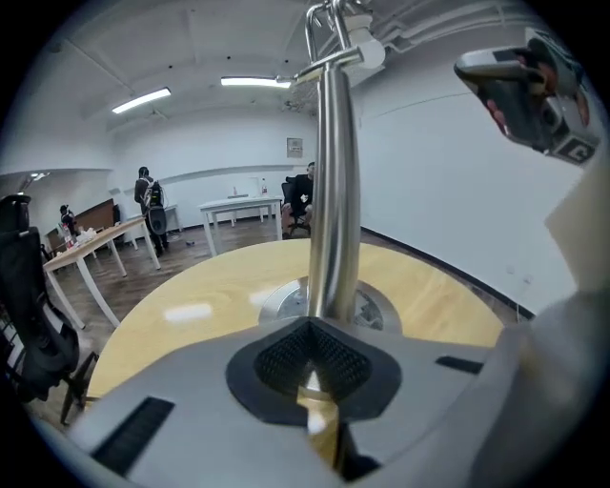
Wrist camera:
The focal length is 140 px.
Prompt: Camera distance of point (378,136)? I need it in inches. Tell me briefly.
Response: From the viewpoint of this photo, point (378,136) is 80.1 inches away.

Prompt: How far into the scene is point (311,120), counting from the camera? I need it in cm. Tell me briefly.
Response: In camera coordinates, point (311,120) has a depth of 348.5 centimetres.

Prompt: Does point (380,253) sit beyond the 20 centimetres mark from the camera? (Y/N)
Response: Y

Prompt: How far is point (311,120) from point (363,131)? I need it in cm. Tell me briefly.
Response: The 3D distance between point (311,120) and point (363,131) comes to 213.1 centimetres.

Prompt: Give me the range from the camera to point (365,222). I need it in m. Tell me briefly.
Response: Point (365,222) sits 2.839 metres from the camera.

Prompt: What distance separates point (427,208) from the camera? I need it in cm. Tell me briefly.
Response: From where the picture was taken, point (427,208) is about 165.1 centimetres away.

